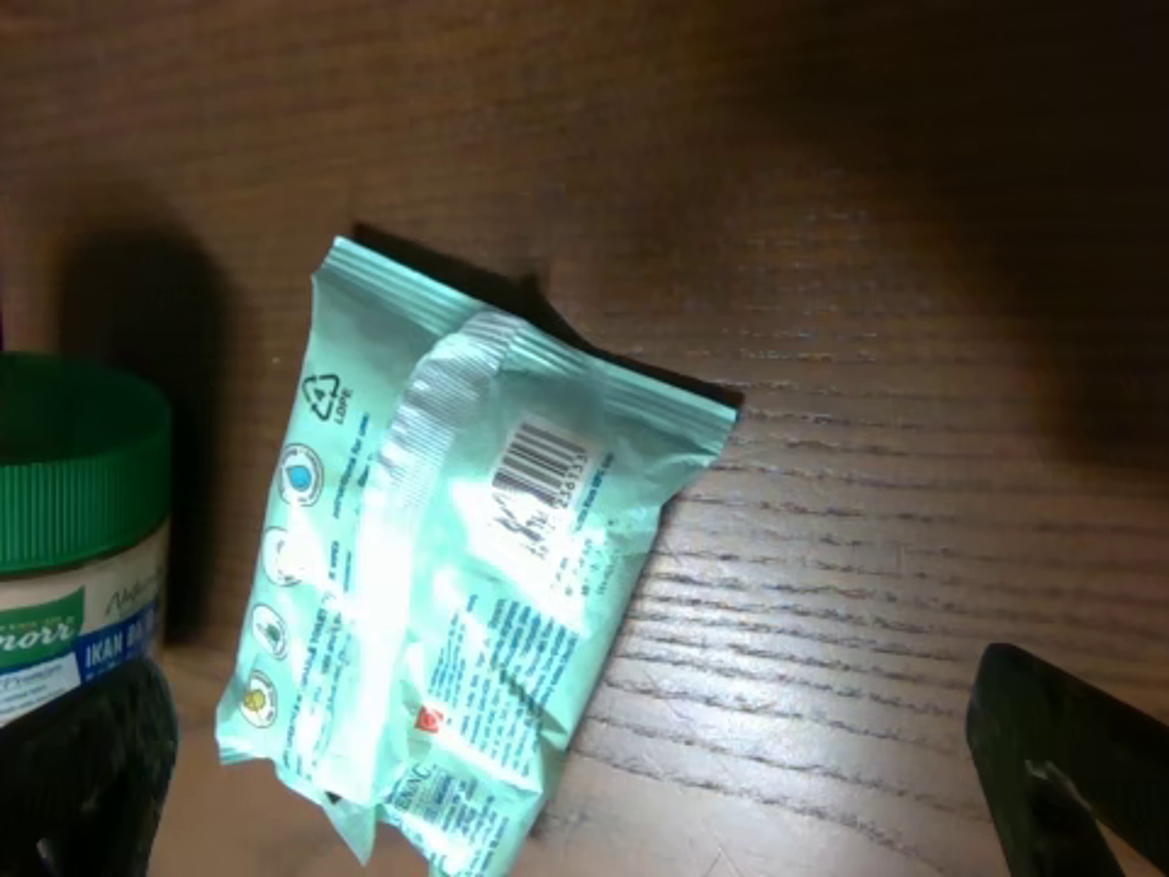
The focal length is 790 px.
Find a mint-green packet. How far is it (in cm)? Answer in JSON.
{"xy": [485, 461], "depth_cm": 14.2}
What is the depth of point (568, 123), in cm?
14.1
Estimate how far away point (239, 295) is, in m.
0.178
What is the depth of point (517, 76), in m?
0.142
